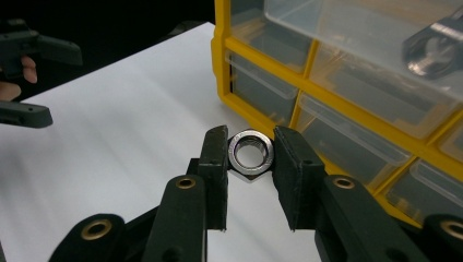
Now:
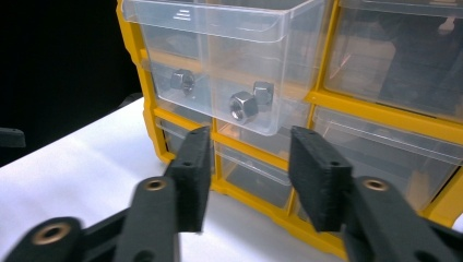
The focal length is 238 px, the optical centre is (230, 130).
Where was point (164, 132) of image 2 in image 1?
[231, 68]
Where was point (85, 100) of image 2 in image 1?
[138, 22]
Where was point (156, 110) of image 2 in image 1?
[228, 41]
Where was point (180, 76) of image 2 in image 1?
out of view
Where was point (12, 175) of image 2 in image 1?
[73, 93]
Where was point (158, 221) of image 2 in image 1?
on the gripper
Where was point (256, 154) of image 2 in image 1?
[360, 117]
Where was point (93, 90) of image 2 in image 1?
[145, 11]
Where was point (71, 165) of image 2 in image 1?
[127, 92]
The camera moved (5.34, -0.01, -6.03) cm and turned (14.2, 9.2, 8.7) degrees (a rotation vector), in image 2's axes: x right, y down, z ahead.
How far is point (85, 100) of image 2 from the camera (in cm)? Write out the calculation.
Same point in image 1: (138, 22)
Lens distortion: small
Corrected for the turn = (138, 22) rotated by (-14.2, -9.2, -8.7) degrees = (88, 99)
Disparity in x = 88 − 85 = 3 px, too small to triangulate
Estimated depth ≈ 140.9 cm
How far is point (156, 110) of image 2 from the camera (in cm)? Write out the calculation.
Same point in image 1: (228, 41)
Lens distortion: small
Corrected for the turn = (228, 41) rotated by (-14.2, -9.2, -8.7) degrees = (182, 107)
Disparity in x = 182 − 156 = 26 px
Pixels from centre = 182 − 230 = -48 px
Depth = (focal length × move right − pixels from centre × move ahead) ÷ disparity = (238 × 5.34 − (-48) × (-6.03)) ÷ 26 = (1270.92 − 289.44) ÷ 26 = 981.48 ÷ 26 = 37.7 cm
